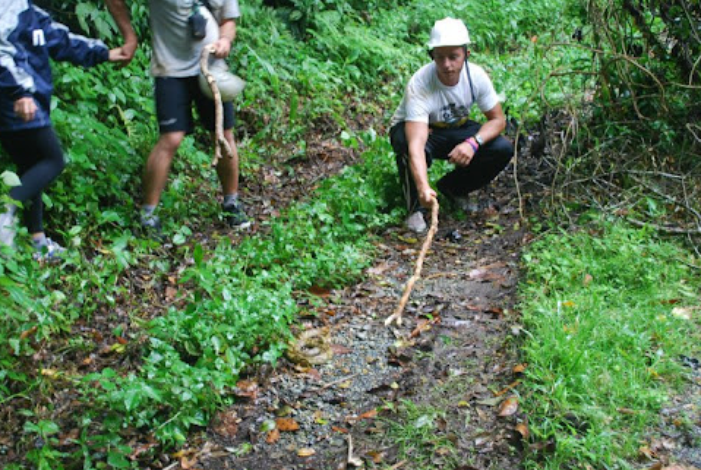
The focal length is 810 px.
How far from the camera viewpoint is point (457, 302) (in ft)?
15.6

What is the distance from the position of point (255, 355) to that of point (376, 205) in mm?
2096

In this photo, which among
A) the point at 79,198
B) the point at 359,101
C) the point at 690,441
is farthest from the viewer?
the point at 359,101

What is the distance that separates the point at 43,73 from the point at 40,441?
7.01 feet

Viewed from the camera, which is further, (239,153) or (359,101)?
(359,101)

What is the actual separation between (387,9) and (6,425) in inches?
319

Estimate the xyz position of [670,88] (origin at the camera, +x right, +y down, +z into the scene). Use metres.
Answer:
(2.33, -1.07, 6.01)

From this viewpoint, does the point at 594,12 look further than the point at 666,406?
Yes

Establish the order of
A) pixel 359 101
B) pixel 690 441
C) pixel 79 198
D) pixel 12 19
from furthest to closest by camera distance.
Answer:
pixel 359 101 > pixel 79 198 > pixel 12 19 > pixel 690 441

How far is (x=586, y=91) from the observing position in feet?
21.8

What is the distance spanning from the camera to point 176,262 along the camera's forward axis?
517cm

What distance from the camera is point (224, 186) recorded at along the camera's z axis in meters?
5.71

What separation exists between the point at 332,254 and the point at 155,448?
1.91m

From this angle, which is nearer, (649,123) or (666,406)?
(666,406)

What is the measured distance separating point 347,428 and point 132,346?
122 centimetres

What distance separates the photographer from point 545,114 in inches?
254

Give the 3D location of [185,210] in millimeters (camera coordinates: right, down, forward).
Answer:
(-1166, -175, 5685)

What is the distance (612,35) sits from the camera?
19.7 ft

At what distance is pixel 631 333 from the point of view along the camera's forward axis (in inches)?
161

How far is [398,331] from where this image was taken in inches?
178

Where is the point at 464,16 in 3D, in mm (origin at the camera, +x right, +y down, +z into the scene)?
(1435, -2748, 10261)

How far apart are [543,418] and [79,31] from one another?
209 inches

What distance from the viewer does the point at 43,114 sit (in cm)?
453
